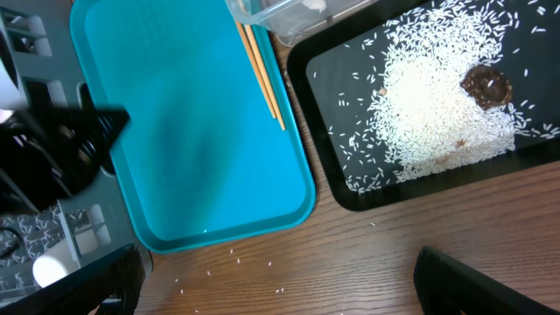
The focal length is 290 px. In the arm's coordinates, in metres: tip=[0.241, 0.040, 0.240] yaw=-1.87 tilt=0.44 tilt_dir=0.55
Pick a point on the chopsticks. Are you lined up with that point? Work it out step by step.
Chopsticks: at (261, 74)
Going straight down, the gripper lands at: (350, 159)
Error right in the picture ≈ -0.109 m
Error up in the picture ≈ 0.097 m
Picture right, in the arm's axes = (cos(yaw), sin(yaw)) = (cos(-1.87), sin(-1.87)) = (-0.295, -0.956)
Picture up, in the arm's axes = (-sin(yaw), cos(yaw)) = (0.956, -0.295)
Move = error right × picture right + error up × picture up = -0.109 × (-0.295, -0.956) + 0.097 × (0.956, -0.295) = (0.125, 0.076) m
Target = tip + move = (0.241, 0.040) + (0.125, 0.076) = (0.366, 0.116) m
Length of the move = √(0.125² + 0.076²) = 0.146 m
Lined up (within 0.02 m)? 0.146 ≥ 0.02, so no
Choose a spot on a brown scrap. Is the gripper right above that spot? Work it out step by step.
Brown scrap: at (487, 85)
Going straight down, the gripper lands at: (350, 159)
Error right in the picture ≈ 0.120 m
Error up in the picture ≈ 0.078 m
Picture right, in the arm's axes = (cos(yaw), sin(yaw)) = (cos(-1.87), sin(-1.87)) = (-0.295, -0.956)
Picture up, in the arm's axes = (-sin(yaw), cos(yaw)) = (0.956, -0.295)
Move = error right × picture right + error up × picture up = 0.120 × (-0.295, -0.956) + 0.078 × (0.956, -0.295) = (0.039, -0.138) m
Target = tip + move = (0.241, 0.040) + (0.039, -0.138) = (0.280, -0.098) m
Length of the move = √(0.039² + (-0.138)²) = 0.143 m
Lined up (within 0.02 m)? 0.143 ≥ 0.02, so no
